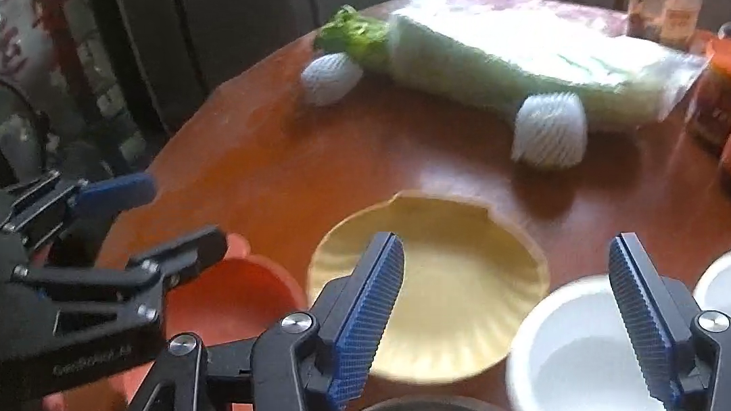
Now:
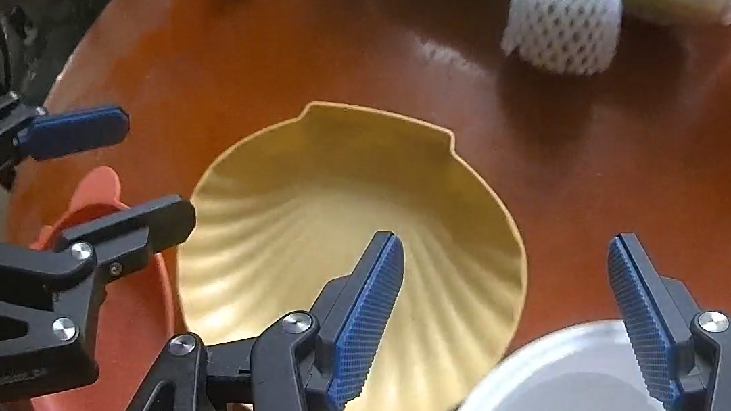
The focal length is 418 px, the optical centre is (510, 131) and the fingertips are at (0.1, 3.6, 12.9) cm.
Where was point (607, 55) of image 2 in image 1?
[580, 152]
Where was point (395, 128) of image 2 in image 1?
[451, 206]
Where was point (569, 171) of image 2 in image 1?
[565, 230]
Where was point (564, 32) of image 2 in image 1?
[552, 140]
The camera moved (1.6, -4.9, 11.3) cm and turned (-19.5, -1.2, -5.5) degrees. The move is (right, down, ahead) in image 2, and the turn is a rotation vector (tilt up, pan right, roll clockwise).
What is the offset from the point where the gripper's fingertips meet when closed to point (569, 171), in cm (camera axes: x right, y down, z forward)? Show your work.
In image 1: (565, 230)
Lens distortion: small
With the camera's turn undone = (565, 230) rotated by (19.5, 1.2, 5.5) degrees = (570, 91)
Parallax in y = 91 − 171 = -80 px
Pixels from centre = 91 − 131 = -40 px
Depth = (focal length × move down − pixels from centre × move ahead) ÷ parallax = (418 × (-4.9) − (-40) × 11.3) ÷ (-80) = (-2048.2 − (-452)) ÷ (-80) = -1596.2 ÷ (-80) = 20.0 cm
Right of the camera = (x − centre x) × depth ÷ focal length = (569 − 510) × 20.0 ÷ 418 = 2.8 cm
Down from the camera = (y − centre y) × depth ÷ focal length = (171 − 131) × 20.0 ÷ 418 = 1.9 cm
From the fingertips = (right, down, depth) − fingertips = (2.8, 1.9, 20.0) − (0.1, 3.6, 12.9) = (2.7, -1.7, 7.1) cm
Would the fingertips close on that exact spot? no
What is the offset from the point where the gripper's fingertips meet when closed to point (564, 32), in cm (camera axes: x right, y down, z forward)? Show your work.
In image 1: (552, 140)
Lens distortion: too large to triangulate
Estimated depth ≈ 19.9 cm
Right of the camera = (x − centre x) × depth ÷ focal length = (564 − 510) × 19.9 ÷ 418 = 2.6 cm
Down from the camera = (y − centre y) × depth ÷ focal length = (32 − 131) × 19.9 ÷ 418 = -4.7 cm
From the fingertips = (right, down, depth) − fingertips = (2.6, -4.7, 19.9) − (0.1, 3.6, 12.9) = (2.5, -8.3, 7.0) cm
Would the fingertips close on that exact spot? no
